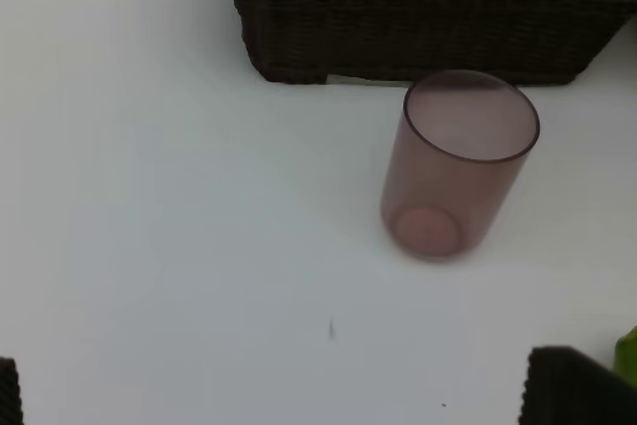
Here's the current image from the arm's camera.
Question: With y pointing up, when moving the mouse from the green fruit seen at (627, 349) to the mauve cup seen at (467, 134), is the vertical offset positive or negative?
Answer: positive

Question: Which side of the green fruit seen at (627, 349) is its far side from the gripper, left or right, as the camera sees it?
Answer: right

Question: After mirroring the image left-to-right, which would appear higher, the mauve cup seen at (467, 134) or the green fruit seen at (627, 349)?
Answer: the mauve cup

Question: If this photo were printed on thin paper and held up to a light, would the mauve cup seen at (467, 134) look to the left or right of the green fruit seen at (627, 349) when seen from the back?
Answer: right

